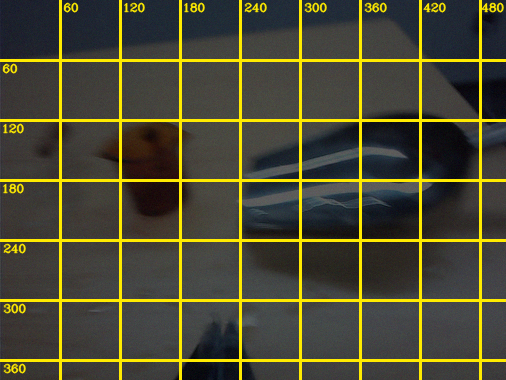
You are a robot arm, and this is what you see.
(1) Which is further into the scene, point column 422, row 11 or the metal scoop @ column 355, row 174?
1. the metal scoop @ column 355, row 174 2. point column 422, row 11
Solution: 2
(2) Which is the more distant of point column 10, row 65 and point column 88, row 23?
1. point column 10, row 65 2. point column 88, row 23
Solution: 2
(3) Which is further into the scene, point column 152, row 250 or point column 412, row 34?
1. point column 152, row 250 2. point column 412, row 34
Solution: 2
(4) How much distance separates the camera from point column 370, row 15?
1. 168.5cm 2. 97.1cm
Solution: 1
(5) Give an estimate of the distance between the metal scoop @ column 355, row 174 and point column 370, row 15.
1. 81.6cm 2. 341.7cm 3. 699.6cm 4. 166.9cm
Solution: 4
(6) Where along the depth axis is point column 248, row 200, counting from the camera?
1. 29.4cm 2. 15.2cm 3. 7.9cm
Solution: 1
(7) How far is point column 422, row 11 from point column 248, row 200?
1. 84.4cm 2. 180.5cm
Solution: 2
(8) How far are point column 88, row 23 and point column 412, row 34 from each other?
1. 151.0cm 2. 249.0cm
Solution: 1
